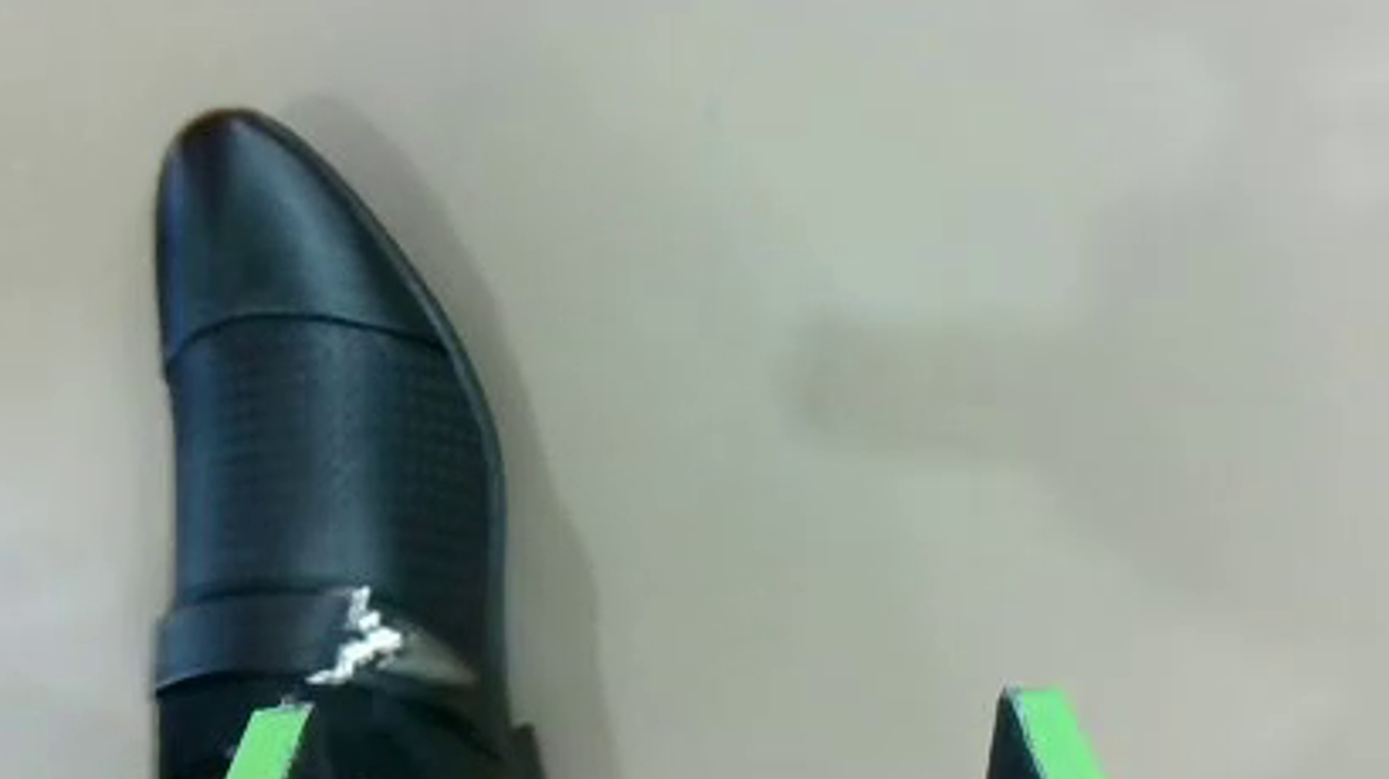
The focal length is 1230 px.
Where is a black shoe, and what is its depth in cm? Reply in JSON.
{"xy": [333, 560], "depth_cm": 32.6}
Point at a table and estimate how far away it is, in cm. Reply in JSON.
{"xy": [1085, 150], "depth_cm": 32.0}
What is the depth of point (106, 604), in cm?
43.8
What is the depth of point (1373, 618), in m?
0.312
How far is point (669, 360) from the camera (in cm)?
36.2
